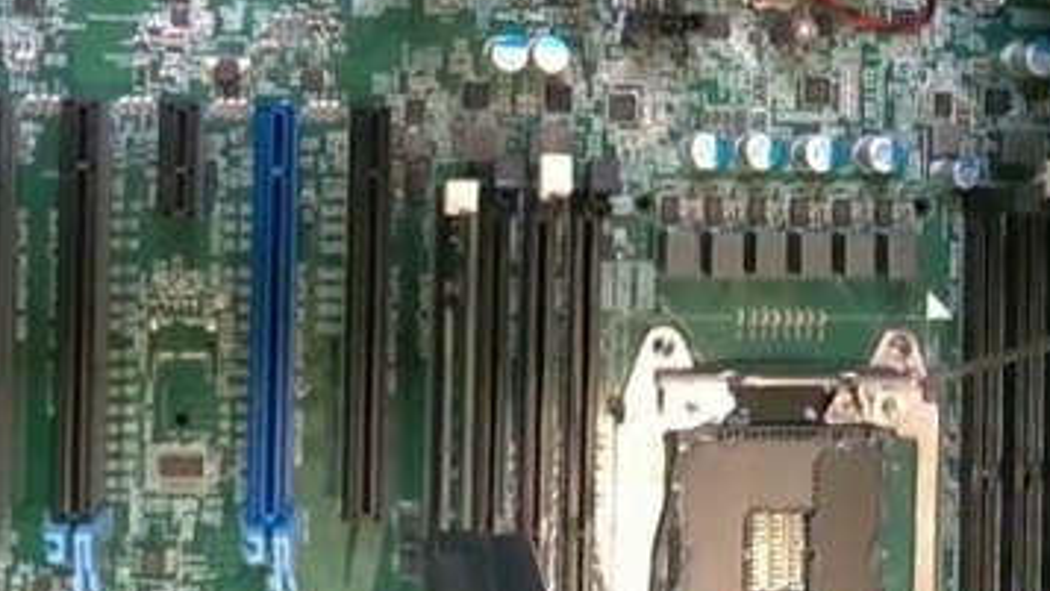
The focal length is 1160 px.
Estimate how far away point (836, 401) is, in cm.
26.4
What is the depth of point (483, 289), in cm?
25.6
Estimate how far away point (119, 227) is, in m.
0.254
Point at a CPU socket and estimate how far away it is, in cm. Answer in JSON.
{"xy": [780, 510], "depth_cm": 26.3}
